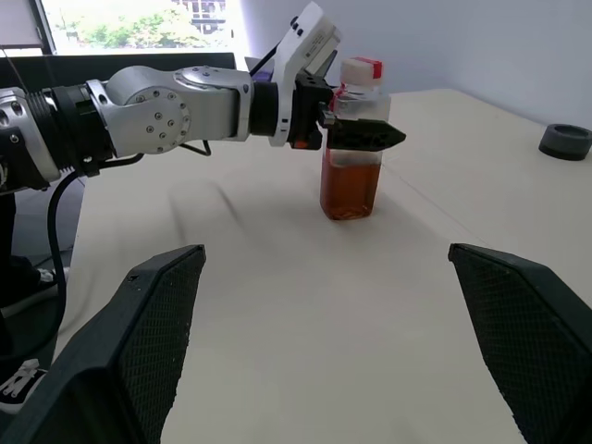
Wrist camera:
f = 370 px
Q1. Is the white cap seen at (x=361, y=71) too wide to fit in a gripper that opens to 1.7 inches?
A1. no

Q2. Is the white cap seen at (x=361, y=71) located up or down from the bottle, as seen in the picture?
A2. up

